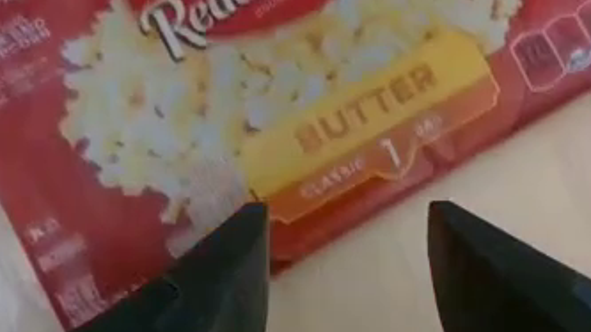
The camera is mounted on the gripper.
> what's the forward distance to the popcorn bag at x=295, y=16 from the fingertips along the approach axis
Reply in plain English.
The forward distance from the fingertips along the approach axis to the popcorn bag is 4.0 centimetres.
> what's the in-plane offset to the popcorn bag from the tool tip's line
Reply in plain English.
The horizontal and vertical correction to target the popcorn bag is 1.2 centimetres left and 3.2 centimetres up.
